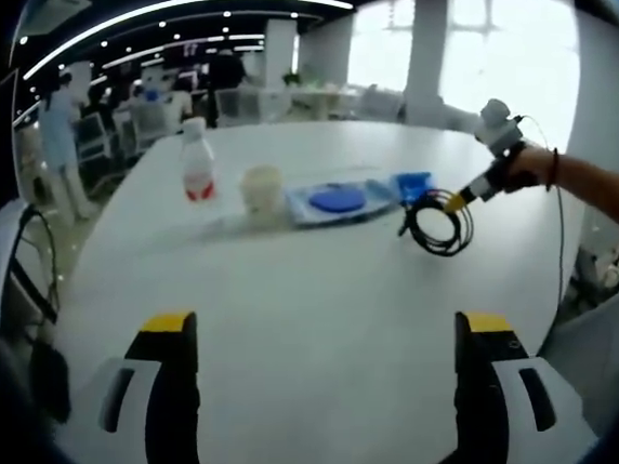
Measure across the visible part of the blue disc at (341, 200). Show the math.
True span ≈ 10.6 cm
Endpoints: (308, 200), (365, 200)
Apparent span = 365 - 308 = 57 px
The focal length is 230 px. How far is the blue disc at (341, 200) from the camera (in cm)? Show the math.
Distance = focal length · true span / apparent span = 230 · 10.6 / 57 = 42.8 cm
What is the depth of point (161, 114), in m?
1.61
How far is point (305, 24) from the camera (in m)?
4.32
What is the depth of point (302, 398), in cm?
15.7
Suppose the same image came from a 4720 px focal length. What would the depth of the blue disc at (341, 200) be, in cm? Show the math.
Distance = focal length · true span / apparent span = 4720 · 10.6 / 57 = 877.8 cm
